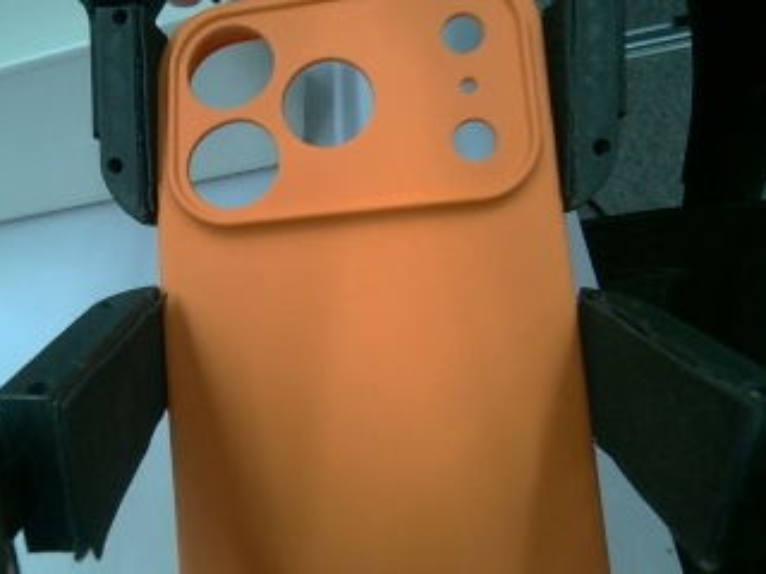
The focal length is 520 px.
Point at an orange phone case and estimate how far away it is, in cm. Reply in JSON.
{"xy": [384, 436], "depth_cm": 8.5}
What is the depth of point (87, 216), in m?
0.30
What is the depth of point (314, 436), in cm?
8.5
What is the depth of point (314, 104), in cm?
29.4
